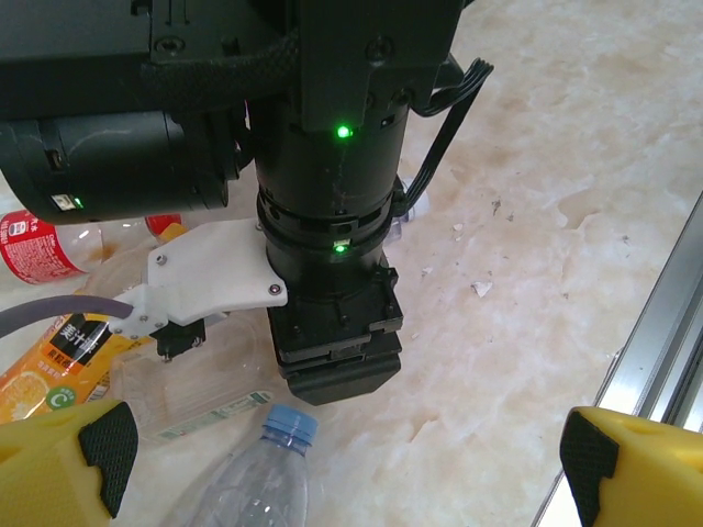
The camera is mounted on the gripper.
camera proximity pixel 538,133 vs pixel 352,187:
pixel 352,187
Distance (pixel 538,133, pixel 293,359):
12.9 in
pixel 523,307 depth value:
12.5 in
